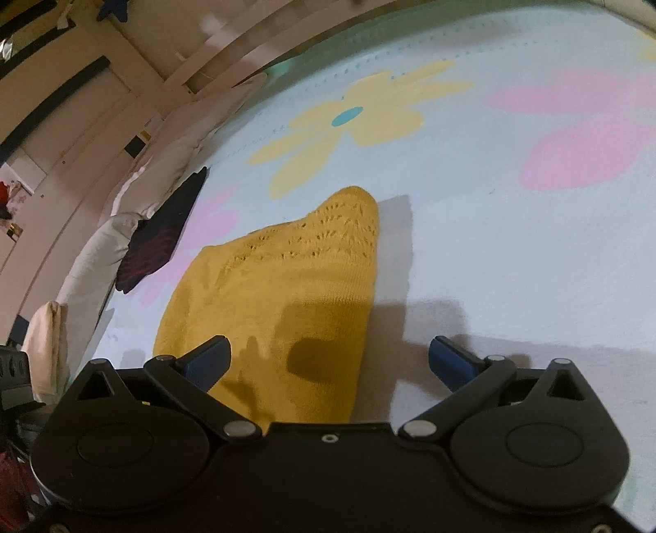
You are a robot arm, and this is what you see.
Question: Which would the camera see as farther away: the surface at (x=406, y=386) or the surface at (x=199, y=328)? Tell me briefly.
Answer: I'd go with the surface at (x=199, y=328).

Question: distance the surface at (x=554, y=174) and the surface at (x=299, y=209)
Tell me briefly.
Answer: Somewhere around 23.6 centimetres.

Question: camera distance: the surface at (x=523, y=364) less than the surface at (x=443, y=477)? Return a boolean.
Answer: false

Question: Can you estimate how far the surface at (x=350, y=104) is from the surface at (x=406, y=386)? Tell me briefly.
Answer: Close to 39.2 centimetres.

Question: I want to know how far the surface at (x=350, y=104) is from the camera. Tell me briefly.
Answer: Roughly 39.9 centimetres.

Question: what's the real distance the surface at (x=523, y=364) to the surface at (x=443, y=477)
Tell me briefly.
Answer: Around 10.5 centimetres.

Question: Which one is closer up, the surface at (x=554, y=174) or the surface at (x=299, y=209)? Tell me briefly.
Answer: The surface at (x=554, y=174), by the look of it.

